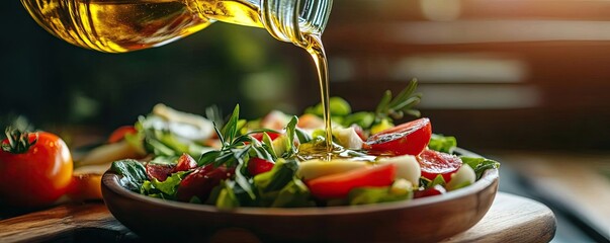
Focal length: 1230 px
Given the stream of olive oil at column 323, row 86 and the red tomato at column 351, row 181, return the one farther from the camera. stream of olive oil
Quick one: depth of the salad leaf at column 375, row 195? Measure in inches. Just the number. 23.4
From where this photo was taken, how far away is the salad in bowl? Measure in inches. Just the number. 26.4
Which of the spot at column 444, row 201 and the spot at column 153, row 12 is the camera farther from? spot at column 153, row 12
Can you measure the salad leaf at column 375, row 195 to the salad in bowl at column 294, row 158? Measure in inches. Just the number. 3.4
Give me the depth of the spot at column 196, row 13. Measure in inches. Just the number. 28.4
